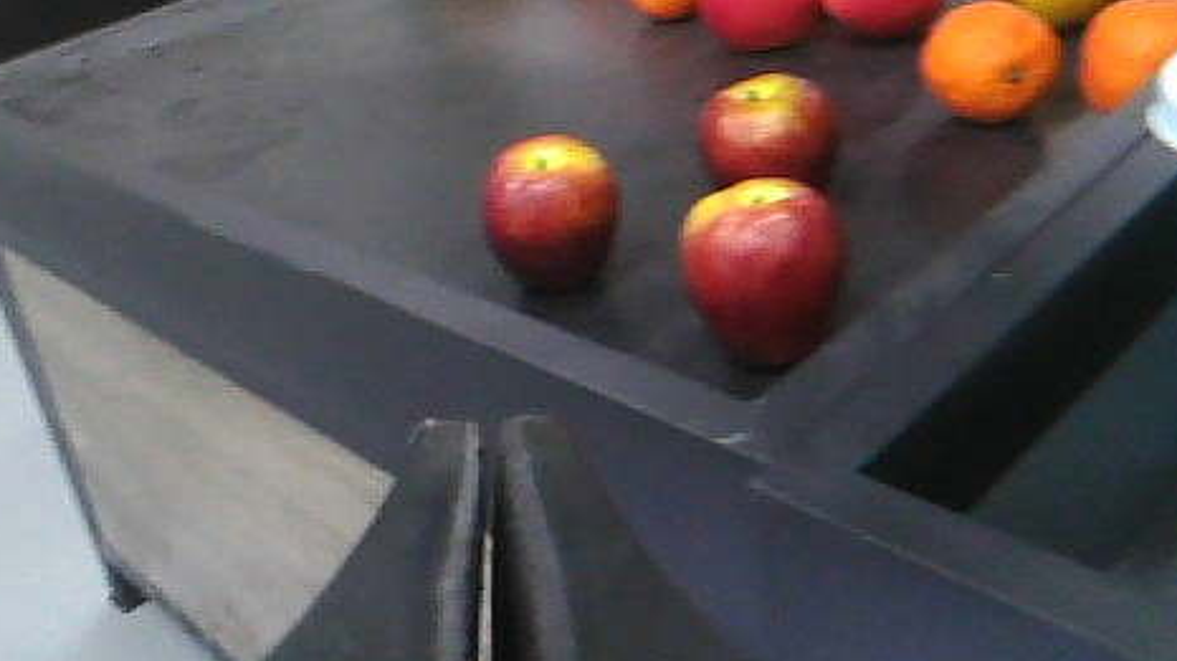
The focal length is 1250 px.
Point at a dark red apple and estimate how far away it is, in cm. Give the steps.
Position in the image: (770, 125)
Edge pixels: (699, 126), (836, 130)
Span in pixels = √((836 - 699)² + (130 - 126)²) = 137 px
Real span ≈ 7.3 cm
Distance = focal length × real span / span in pixels = 1250 × 7.3 / 137 = 66.6 cm
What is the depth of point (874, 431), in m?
0.429
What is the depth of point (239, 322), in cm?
72.0
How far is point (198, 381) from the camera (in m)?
1.027
